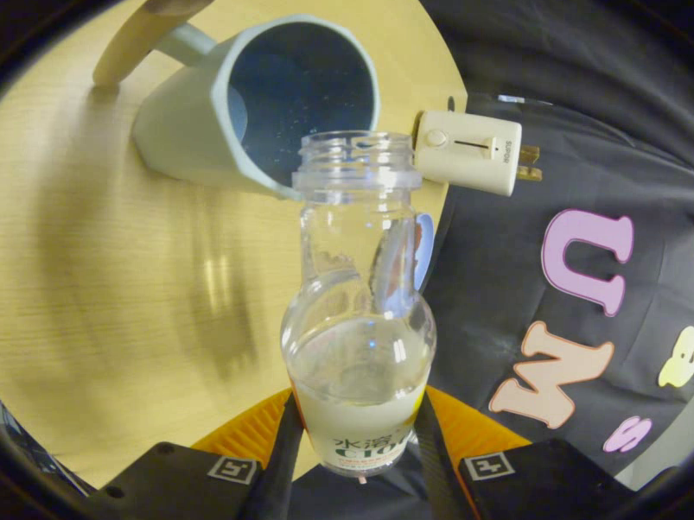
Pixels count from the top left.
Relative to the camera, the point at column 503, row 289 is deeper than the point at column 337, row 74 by 59 cm.
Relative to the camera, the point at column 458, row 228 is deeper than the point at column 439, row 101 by 33 cm.
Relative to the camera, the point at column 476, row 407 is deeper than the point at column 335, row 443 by 58 cm.
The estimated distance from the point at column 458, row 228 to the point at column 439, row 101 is 45 cm.
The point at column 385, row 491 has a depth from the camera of 69 cm.
